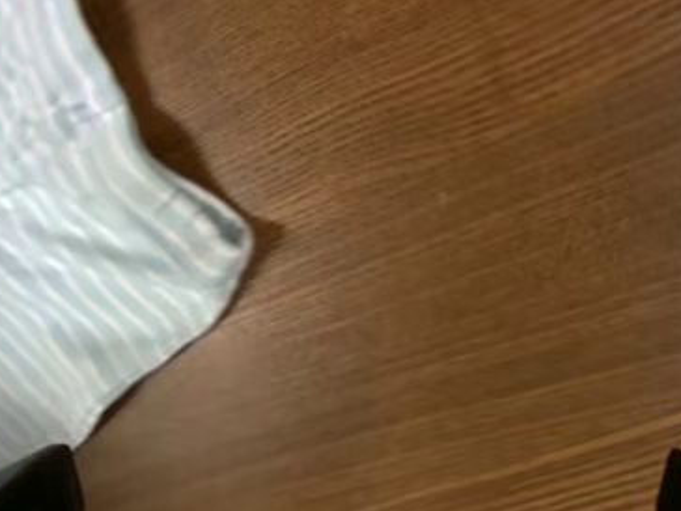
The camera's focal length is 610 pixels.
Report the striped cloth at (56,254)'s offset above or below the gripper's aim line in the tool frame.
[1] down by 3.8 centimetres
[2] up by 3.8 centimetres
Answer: 1
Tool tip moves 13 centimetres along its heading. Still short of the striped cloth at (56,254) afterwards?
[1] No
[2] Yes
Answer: 2
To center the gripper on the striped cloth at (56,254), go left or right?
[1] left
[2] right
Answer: 1
